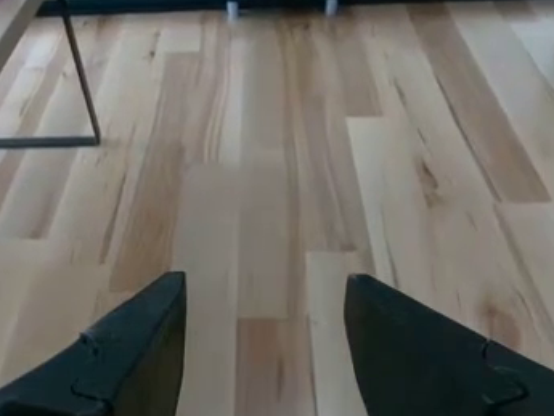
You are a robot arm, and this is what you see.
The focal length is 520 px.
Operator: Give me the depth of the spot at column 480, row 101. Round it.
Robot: Maybe 46 centimeters.
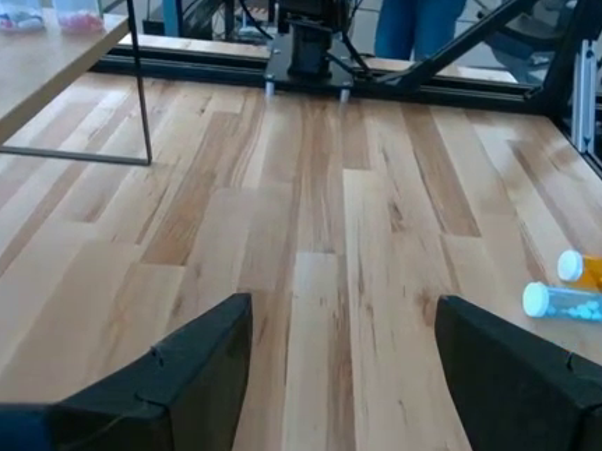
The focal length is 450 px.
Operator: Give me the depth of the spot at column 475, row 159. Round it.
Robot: Maybe 54 centimeters.
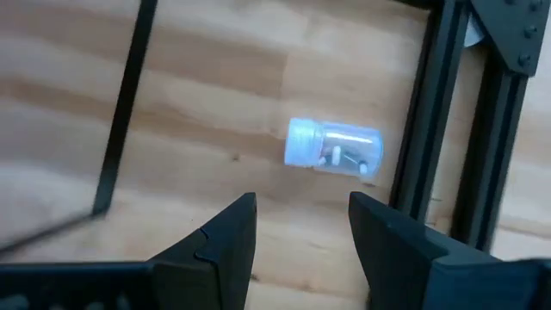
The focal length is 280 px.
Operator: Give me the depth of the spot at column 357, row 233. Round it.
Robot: Maybe 10 centimeters.
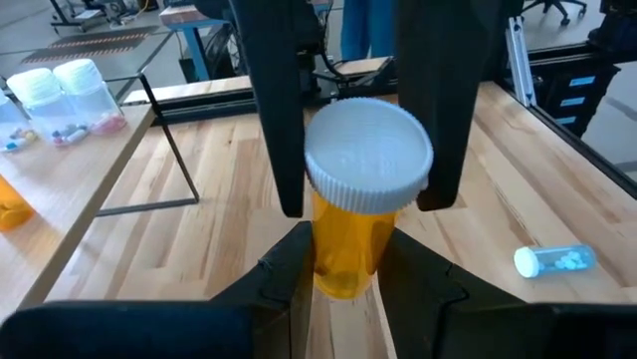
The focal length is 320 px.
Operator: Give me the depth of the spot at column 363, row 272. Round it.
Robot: Maybe 9 centimeters.
